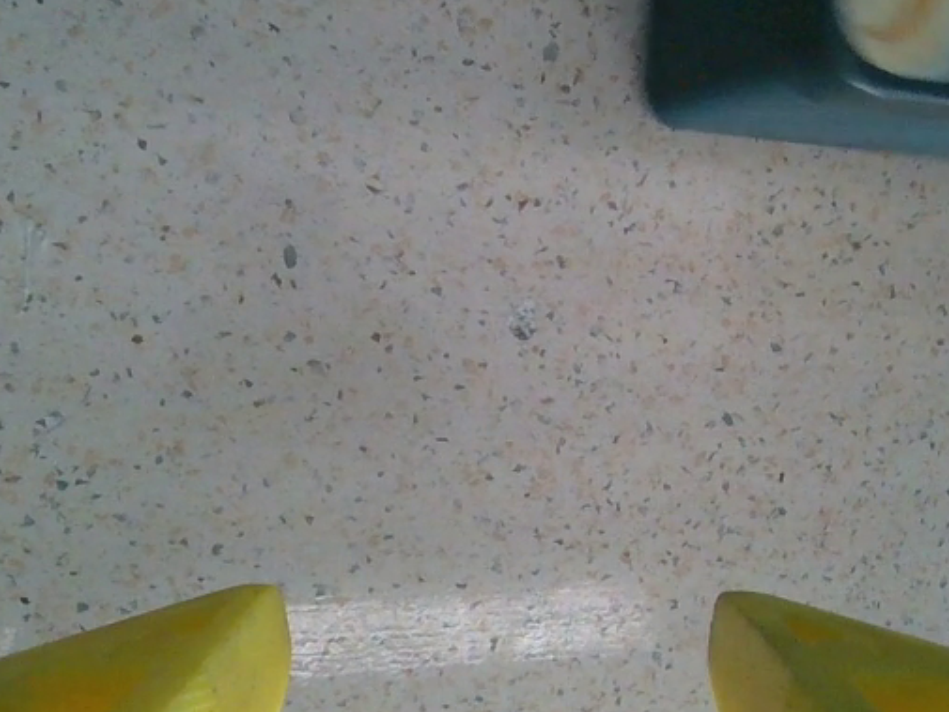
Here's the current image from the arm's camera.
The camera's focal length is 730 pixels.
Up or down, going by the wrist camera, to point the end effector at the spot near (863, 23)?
up

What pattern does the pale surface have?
It is covered in small grey, dark and tan speckles.

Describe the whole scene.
A camera looks down at a pale, speckled surface that is mostly empty. Part of a dark object with a cream and orange piece on it shows in the top right corner. Yellow gripper fingers reach in from the bottom left and bottom right corners.

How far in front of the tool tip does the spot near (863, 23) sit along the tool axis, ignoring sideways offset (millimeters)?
74

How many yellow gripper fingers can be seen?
Two yellow fingers

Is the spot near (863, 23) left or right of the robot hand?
right

